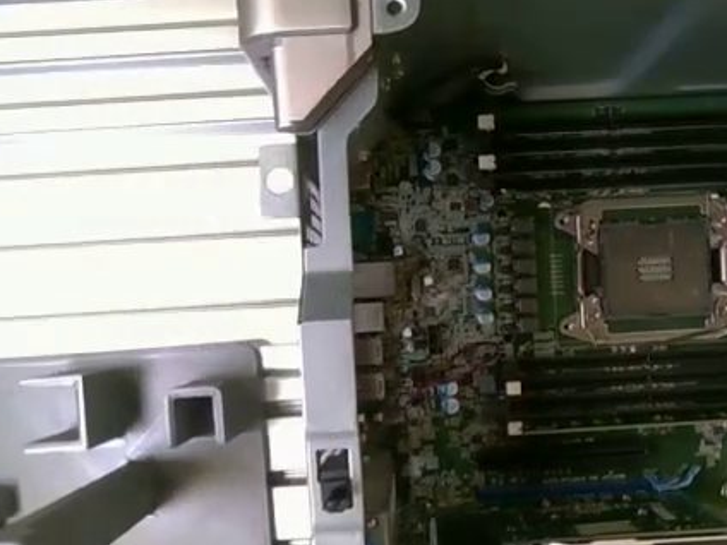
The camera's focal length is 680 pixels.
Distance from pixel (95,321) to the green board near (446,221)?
~205 millimetres.

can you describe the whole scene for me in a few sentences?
on the right there's a green computer motherboard with a processor in a metal socket frame and long dark slots above and below it. a grey metal edge runs down the middle, with ports beside it. on the left is a bright ribbed surface, with a grey piece with two raised bracket-like shapes at the bottom.

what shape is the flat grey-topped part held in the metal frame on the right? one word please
square

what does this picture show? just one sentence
it's a view from above of an open computer case with a green motherboard on the right, next to a bright ribbed surface on the left.

